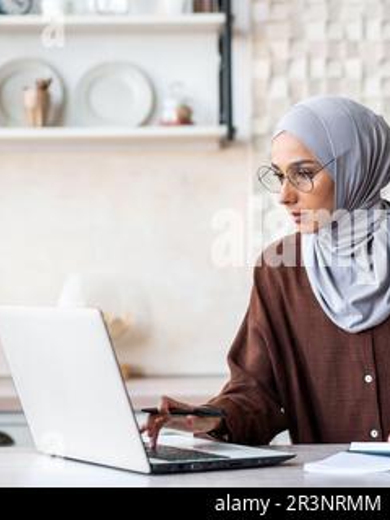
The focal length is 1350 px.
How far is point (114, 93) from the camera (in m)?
3.869
